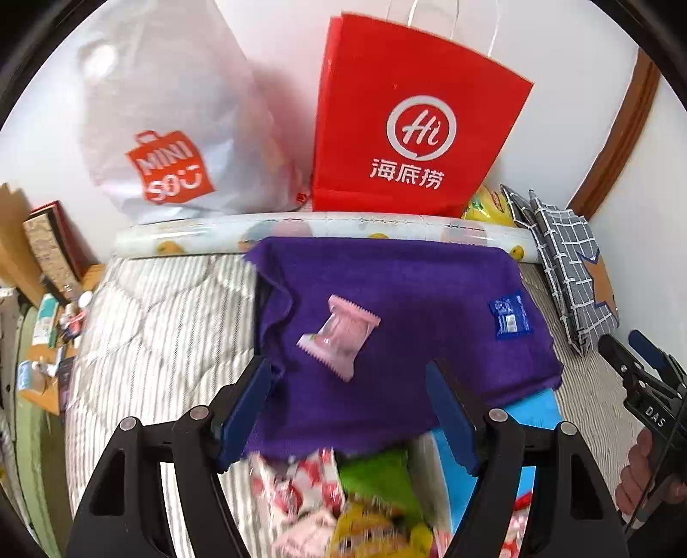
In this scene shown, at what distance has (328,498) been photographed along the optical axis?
0.152 metres

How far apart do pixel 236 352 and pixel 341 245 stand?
0.516ft

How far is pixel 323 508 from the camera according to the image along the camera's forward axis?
14.7 centimetres

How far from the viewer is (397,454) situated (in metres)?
0.174

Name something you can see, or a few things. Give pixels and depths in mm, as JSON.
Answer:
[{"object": "white plastic bag", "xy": [168, 129], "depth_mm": 165}, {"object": "pink snack packet", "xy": [339, 337], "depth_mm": 224}, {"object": "rolled printed sheet", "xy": [326, 230], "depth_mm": 284}, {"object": "red paper bag", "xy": [412, 120], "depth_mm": 242}, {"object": "light blue box", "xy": [533, 412], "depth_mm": 176}, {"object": "blue packet", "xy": [510, 316], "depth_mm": 286}]

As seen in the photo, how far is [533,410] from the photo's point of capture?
0.582 ft

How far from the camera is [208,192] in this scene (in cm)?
24.0

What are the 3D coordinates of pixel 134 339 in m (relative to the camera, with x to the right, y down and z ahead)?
(-0.226, 0.050, 0.208)

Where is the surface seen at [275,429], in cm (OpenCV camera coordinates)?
(-5.4, 10.1, 17.0)

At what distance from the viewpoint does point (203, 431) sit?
0.064 m

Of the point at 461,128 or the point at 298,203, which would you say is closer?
the point at 461,128

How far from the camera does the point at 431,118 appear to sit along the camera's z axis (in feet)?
0.781

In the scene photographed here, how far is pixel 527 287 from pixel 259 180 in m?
0.421

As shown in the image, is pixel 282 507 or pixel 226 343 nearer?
pixel 282 507

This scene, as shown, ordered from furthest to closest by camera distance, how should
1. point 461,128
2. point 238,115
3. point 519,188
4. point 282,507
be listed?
point 519,188, point 461,128, point 238,115, point 282,507

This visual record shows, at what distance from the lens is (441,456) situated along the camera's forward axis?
152mm

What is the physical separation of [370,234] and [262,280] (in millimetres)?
131

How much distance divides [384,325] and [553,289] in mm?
313
